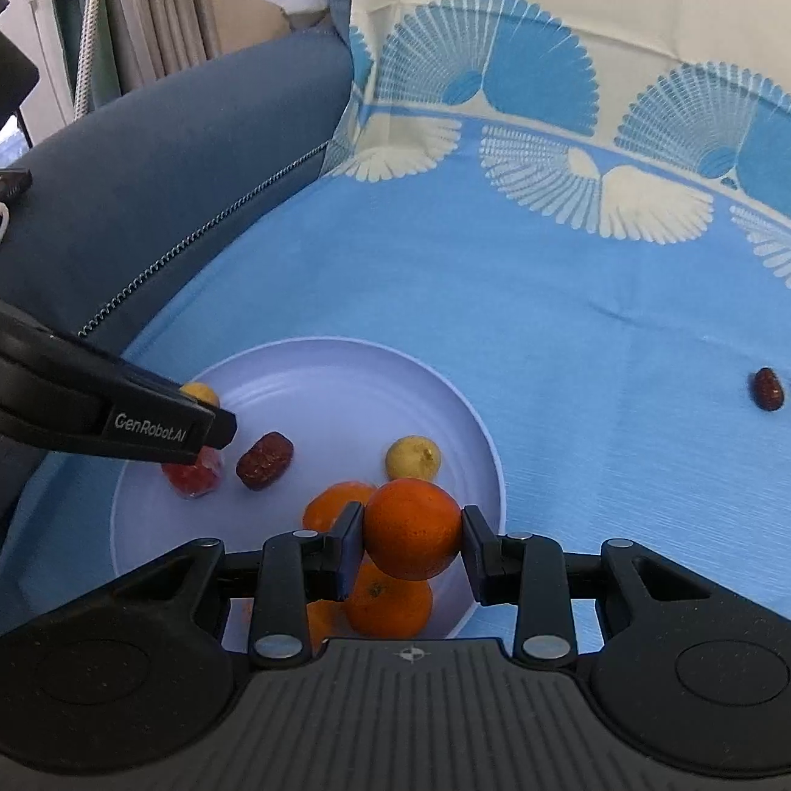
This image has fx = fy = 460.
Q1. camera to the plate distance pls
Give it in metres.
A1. 0.260 m from the camera.

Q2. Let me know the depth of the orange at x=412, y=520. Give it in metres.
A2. Roughly 0.129 m from the viewpoint.

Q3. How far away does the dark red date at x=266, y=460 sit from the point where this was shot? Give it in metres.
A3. About 0.225 m from the camera.

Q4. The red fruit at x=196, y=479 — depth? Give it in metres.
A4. Maybe 0.215 m.

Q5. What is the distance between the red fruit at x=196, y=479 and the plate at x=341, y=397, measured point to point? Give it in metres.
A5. 0.095 m or so.

